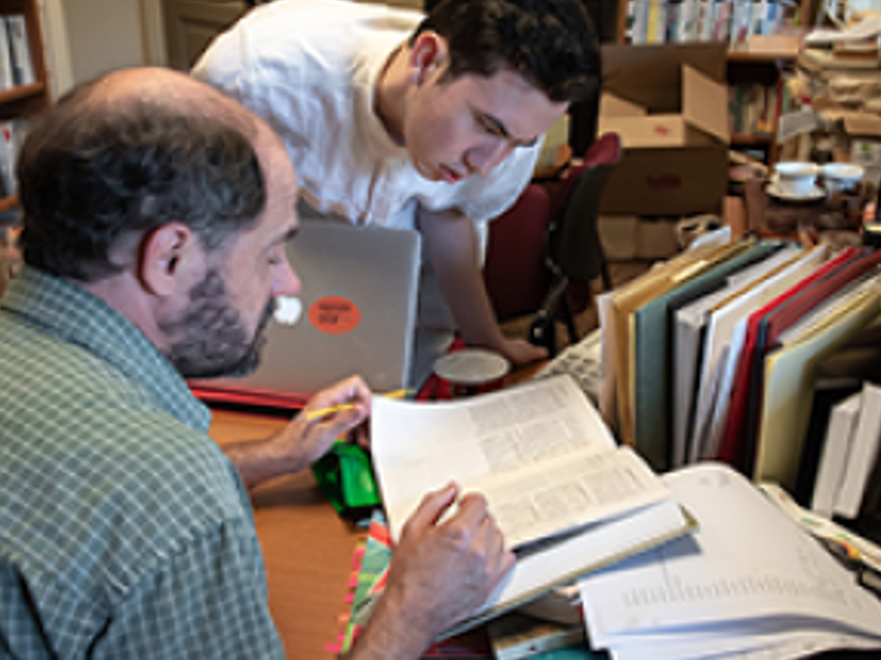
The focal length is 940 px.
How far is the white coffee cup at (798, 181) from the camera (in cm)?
192.8
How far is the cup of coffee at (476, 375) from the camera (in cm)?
151.7
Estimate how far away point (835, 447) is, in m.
1.167
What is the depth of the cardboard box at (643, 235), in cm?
383.0
